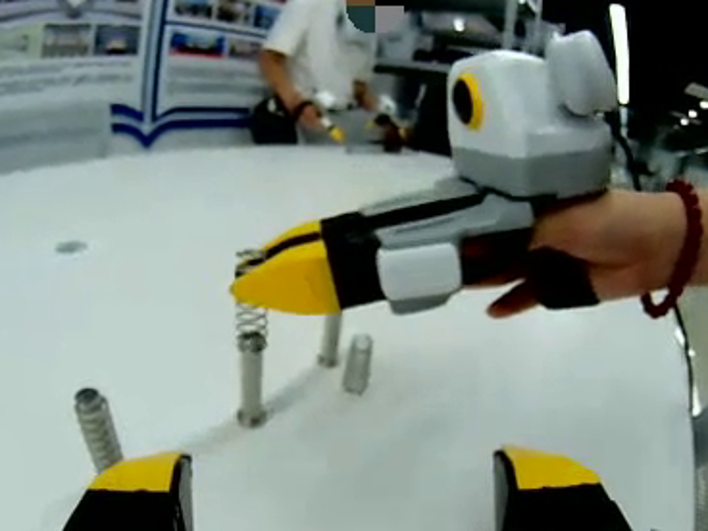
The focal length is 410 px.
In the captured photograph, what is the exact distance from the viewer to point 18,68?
1.260 m

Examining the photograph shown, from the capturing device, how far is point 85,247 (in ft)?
1.279

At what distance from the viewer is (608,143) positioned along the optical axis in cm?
15.3

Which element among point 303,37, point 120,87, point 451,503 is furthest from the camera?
point 120,87

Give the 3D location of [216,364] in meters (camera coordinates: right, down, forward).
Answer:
(-0.092, 0.067, 0.258)

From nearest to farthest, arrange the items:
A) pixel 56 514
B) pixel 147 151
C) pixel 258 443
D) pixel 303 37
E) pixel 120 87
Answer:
pixel 56 514
pixel 258 443
pixel 303 37
pixel 120 87
pixel 147 151

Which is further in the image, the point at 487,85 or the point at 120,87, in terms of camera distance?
the point at 120,87

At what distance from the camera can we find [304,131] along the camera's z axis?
147.2 centimetres

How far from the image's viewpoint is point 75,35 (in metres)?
1.431

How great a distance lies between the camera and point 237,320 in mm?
312

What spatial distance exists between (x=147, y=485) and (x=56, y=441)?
0.498 feet

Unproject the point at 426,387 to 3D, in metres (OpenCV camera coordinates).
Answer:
(0.050, 0.084, 0.269)

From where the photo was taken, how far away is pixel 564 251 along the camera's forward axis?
17.2 cm

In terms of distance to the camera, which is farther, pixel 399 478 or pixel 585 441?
pixel 585 441

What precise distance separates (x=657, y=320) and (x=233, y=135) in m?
2.561

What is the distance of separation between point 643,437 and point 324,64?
1511 millimetres

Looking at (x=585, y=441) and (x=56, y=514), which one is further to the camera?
(x=585, y=441)

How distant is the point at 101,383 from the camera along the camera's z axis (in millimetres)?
214

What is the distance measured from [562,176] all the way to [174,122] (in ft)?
7.879

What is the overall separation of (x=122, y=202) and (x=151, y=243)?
0.639ft

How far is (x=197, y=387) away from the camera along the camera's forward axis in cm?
23.3

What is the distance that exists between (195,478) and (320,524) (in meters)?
0.065

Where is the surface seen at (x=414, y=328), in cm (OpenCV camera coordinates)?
(5.2, 5.3, 34.4)
